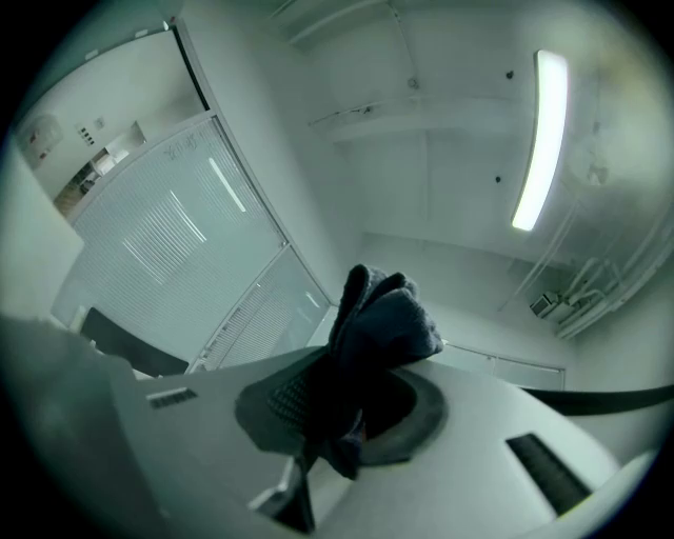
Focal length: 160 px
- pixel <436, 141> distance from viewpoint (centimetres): 123.9
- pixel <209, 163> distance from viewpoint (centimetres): 78.8
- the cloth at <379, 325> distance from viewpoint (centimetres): 8.0
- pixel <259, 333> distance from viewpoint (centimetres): 143.7
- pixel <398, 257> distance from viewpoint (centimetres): 242.3
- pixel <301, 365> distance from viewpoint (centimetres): 7.4
